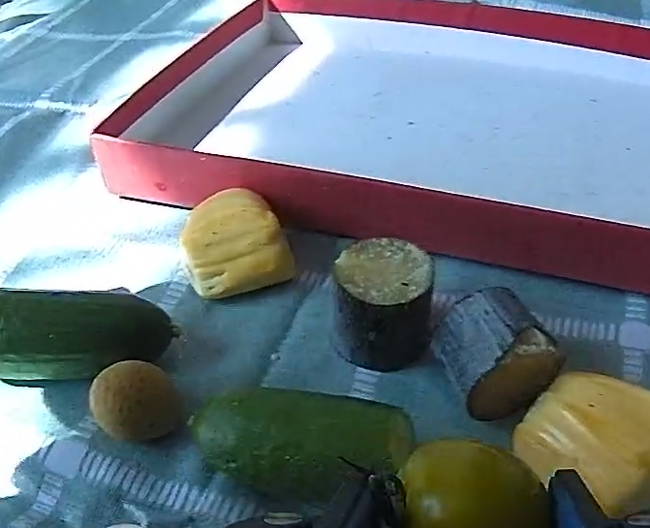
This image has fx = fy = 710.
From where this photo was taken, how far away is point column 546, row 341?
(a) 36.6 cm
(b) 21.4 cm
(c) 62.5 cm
b

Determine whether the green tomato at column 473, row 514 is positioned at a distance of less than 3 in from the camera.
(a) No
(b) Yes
a

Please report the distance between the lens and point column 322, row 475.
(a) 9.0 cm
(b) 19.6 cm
b

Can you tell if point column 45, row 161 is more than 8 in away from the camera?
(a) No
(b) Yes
b

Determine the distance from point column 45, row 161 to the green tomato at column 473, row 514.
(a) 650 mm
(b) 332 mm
b

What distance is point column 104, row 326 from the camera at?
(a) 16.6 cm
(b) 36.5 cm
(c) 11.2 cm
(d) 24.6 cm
d

